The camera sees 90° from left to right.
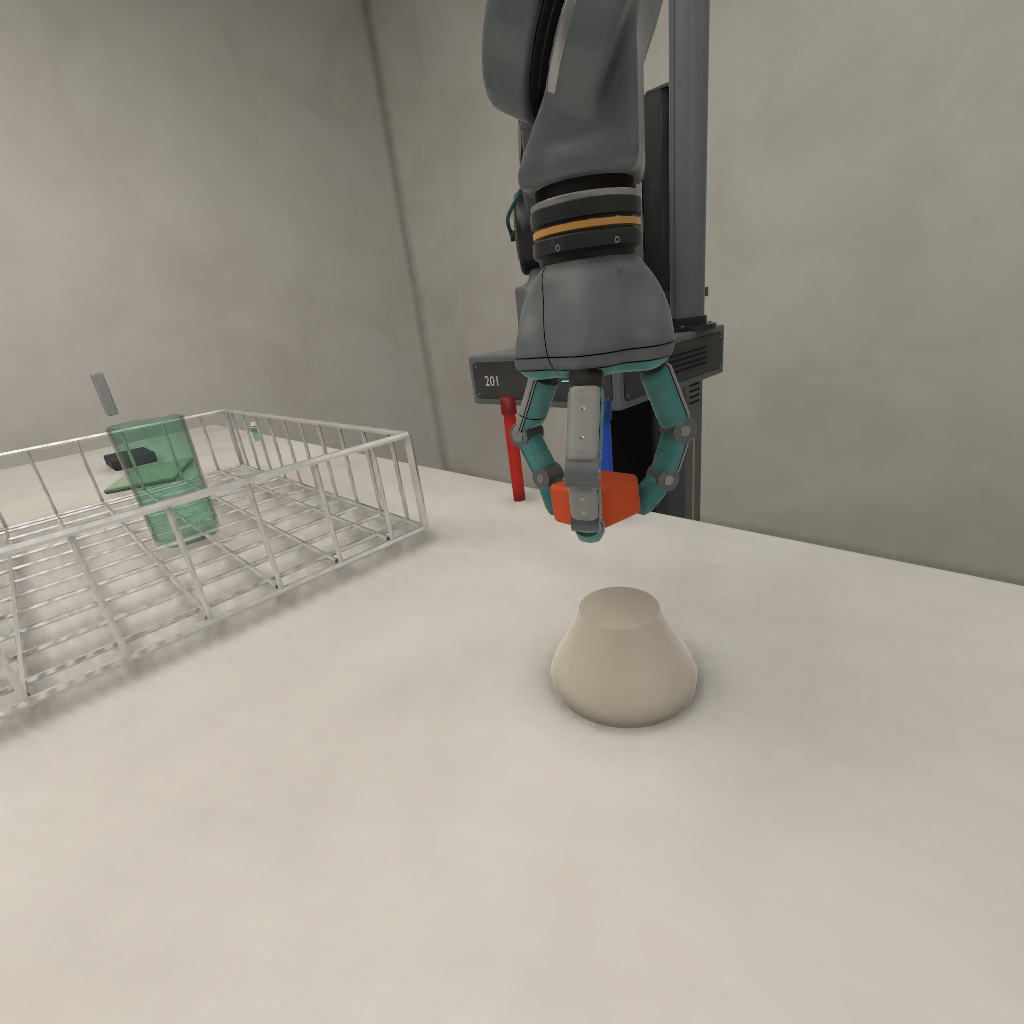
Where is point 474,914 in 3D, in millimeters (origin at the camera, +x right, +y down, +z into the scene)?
(-18, 191, 242)

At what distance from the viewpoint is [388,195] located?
9.627 feet

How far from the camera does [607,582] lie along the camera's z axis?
1.678 feet

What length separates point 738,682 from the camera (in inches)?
14.24

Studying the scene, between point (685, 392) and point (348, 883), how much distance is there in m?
0.892

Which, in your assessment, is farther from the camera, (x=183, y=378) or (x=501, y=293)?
(x=501, y=293)

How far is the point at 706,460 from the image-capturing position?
2189 mm

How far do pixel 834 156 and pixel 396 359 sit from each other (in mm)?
2339

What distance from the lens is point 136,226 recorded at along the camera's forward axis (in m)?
2.177

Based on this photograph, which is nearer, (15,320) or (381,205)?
(15,320)

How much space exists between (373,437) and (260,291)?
0.963m

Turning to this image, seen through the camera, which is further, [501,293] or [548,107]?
[501,293]

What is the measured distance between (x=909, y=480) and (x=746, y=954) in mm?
1952

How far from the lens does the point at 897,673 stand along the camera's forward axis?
0.352m

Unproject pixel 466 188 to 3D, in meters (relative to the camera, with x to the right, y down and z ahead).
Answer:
(-0.233, -1.657, 2.610)

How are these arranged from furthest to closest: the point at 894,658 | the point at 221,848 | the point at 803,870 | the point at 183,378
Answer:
the point at 183,378 > the point at 894,658 > the point at 221,848 > the point at 803,870

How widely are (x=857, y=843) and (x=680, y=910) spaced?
9.7 cm

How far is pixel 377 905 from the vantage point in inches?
9.87

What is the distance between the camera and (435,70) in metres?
2.498

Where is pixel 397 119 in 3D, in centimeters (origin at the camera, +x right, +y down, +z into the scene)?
(-62.6, -214.6, 278.6)

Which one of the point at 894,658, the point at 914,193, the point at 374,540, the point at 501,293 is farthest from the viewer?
the point at 501,293

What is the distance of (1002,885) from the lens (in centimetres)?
22.7

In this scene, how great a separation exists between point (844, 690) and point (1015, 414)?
171.5 cm
